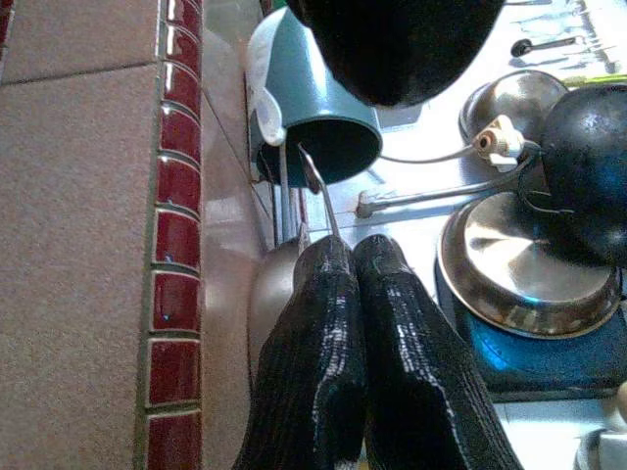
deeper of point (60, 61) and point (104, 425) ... point (60, 61)
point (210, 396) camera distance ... 4.8 in
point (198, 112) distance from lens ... 6.2 in
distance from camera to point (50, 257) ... 5.3 in
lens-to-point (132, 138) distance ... 5.8 in
